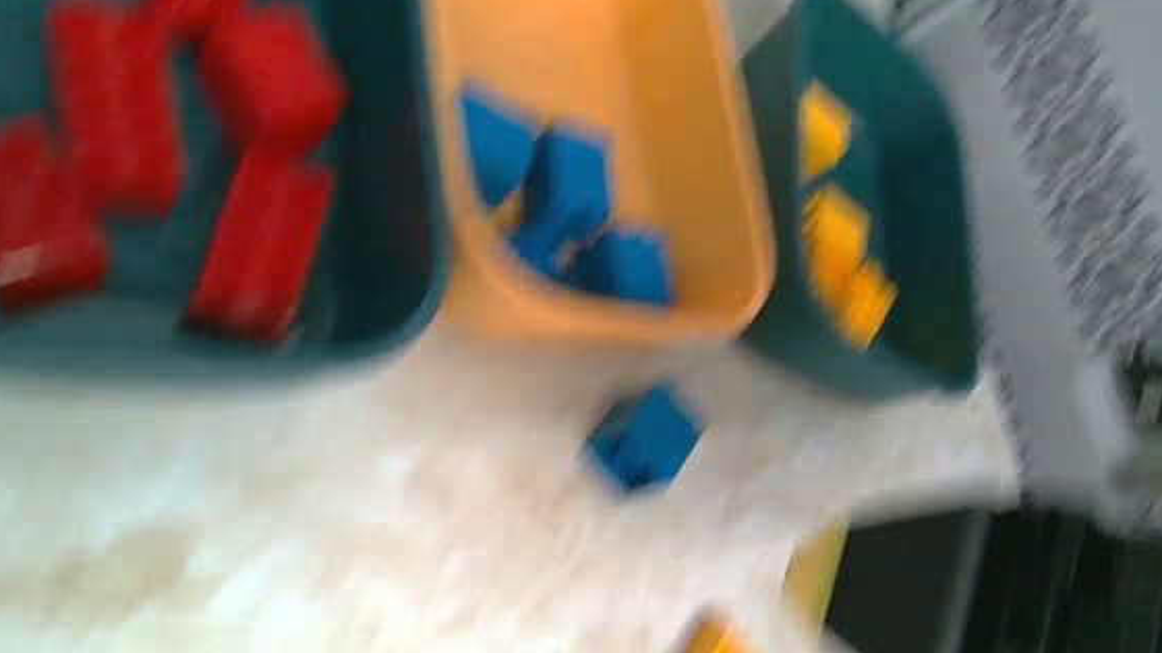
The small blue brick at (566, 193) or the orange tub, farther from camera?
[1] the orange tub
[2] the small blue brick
[1]

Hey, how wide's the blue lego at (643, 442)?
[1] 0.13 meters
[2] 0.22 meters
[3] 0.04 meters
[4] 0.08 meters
[3]

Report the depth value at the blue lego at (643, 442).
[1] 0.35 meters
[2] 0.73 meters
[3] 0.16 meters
[1]

